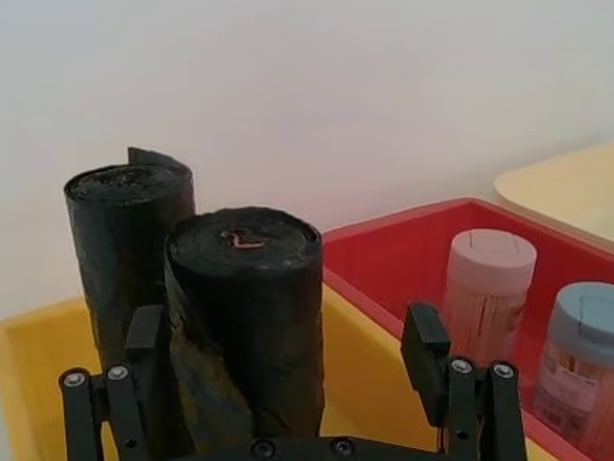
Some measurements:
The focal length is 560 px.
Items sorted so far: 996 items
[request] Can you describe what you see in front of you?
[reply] Two rolls of black plastic stand in a yellow bin, with my black gripper fingers in the foreground. To the right is a red bin holding two clear containers of thin sticks, one with a pink lid and one with a blue lid. A cream-coloured object is partly visible at the right edge, and a pale wall is behind everything.
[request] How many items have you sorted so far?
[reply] I have sorted 996 items so far.
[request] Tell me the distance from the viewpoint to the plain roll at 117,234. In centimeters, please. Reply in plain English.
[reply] Approximately 19.8 centimeters.
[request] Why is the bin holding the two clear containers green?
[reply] It isn't green; the bin holding the clear containers is red.
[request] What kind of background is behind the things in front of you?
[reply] A plain, pale wall.
